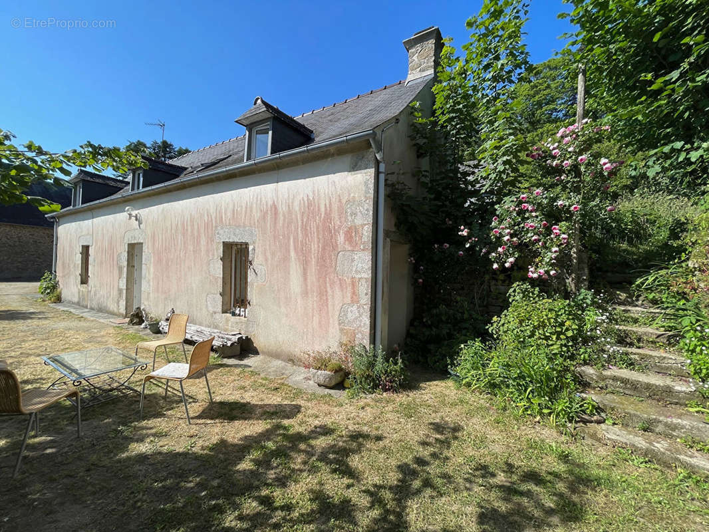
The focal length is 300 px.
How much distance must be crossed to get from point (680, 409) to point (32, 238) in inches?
1169

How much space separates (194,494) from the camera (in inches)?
87.2

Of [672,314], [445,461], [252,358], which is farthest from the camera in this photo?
[252,358]

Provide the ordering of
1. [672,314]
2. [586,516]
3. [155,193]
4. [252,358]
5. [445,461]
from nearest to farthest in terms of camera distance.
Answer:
[586,516]
[445,461]
[672,314]
[252,358]
[155,193]

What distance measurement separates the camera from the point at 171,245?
7.07 meters

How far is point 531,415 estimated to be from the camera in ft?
10.9

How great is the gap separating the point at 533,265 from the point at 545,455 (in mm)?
2751

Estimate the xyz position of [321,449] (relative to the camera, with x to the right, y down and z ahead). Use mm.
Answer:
(-310, 1723, 2777)

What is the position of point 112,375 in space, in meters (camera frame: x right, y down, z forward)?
(-3.68, 1.67, 4.50)

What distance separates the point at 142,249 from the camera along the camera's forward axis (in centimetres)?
830

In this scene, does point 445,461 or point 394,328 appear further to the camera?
point 394,328

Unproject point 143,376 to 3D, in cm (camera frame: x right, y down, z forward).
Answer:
(-320, 167, 449)

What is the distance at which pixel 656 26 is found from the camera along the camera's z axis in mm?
3875

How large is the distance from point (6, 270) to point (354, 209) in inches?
1014

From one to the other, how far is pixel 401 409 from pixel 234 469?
1.91m

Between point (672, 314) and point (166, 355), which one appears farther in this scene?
point (166, 355)

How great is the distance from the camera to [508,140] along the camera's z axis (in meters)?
4.73

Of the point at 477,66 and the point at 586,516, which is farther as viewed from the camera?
the point at 477,66

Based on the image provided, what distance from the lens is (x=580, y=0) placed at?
434 cm

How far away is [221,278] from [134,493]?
4.25 meters

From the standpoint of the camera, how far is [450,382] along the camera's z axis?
4.33 m

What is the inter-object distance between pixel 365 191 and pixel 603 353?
3687 millimetres

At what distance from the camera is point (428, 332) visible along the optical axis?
5148 millimetres
